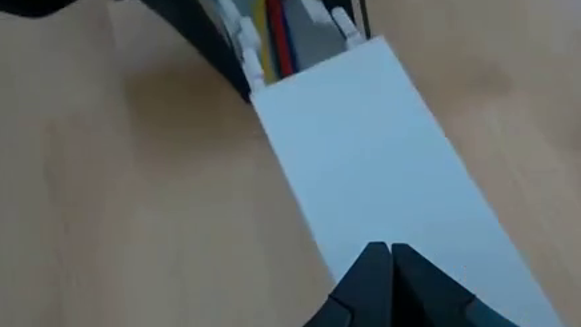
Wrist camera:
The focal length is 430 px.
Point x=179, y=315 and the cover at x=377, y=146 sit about 10.7 cm from each other.
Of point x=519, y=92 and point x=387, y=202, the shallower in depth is point x=387, y=202.
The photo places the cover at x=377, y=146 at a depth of 13.6 cm.
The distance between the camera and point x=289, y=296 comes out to 17.3 cm.
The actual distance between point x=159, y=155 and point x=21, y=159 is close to 6.8 cm.
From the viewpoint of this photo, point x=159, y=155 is 21.0 cm away.
